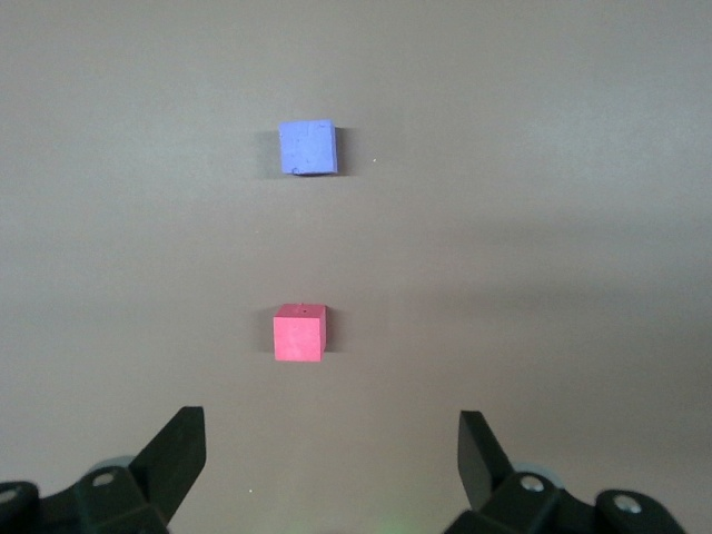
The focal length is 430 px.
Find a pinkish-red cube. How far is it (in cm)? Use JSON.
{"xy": [299, 334], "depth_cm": 55.0}
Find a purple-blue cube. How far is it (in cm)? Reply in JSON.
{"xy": [308, 148], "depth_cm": 50.4}
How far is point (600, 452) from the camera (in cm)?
62.8
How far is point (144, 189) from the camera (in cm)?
57.7
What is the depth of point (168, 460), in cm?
12.1
